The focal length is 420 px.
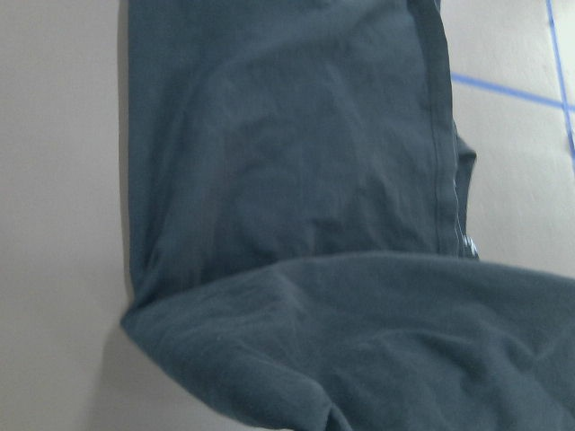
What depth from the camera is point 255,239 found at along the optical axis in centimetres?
33.5

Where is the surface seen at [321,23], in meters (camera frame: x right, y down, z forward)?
(0.032, -0.189, 0.406)

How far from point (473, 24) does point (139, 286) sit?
1.660 ft

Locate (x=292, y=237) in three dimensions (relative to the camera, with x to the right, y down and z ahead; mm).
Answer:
(4, 16, 350)

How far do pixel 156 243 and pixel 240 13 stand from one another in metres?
0.220

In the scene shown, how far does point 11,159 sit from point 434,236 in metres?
0.371

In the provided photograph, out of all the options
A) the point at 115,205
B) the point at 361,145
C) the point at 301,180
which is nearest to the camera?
the point at 115,205

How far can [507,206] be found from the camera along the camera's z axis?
1.613ft

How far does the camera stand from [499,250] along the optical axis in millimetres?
472

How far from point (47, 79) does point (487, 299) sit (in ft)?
1.296

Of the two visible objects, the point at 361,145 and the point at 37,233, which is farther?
the point at 361,145

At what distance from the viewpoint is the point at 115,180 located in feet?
1.008

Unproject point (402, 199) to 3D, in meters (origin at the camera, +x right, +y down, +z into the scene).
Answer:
(0.114, -0.018, 0.415)

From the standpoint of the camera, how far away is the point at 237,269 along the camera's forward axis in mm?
325

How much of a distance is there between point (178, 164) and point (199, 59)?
9.7 centimetres

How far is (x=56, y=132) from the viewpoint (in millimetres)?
296

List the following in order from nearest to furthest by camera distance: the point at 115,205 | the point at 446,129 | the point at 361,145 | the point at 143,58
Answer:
the point at 115,205, the point at 143,58, the point at 361,145, the point at 446,129

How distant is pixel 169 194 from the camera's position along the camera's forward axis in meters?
0.311

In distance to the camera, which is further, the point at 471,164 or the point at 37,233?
the point at 471,164

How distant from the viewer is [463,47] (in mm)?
512

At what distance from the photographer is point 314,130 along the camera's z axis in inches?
15.14

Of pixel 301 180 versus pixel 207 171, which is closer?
pixel 207 171

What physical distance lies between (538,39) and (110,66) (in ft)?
1.869
